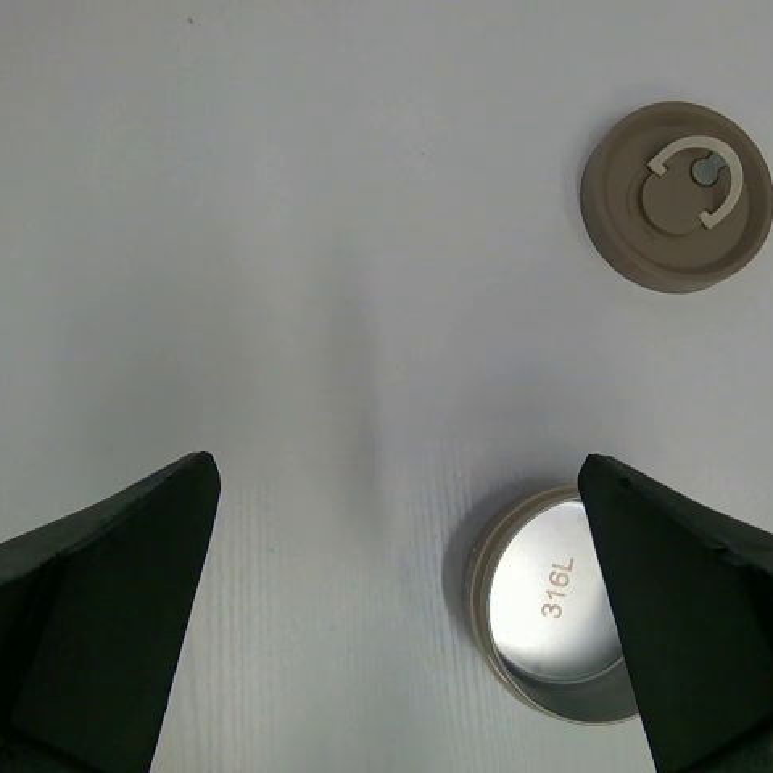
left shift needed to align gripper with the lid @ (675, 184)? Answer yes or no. No
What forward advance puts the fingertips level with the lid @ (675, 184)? ~25.4 cm
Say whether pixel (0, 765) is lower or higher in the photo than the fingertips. Lower
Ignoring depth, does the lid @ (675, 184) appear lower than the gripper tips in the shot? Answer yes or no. No
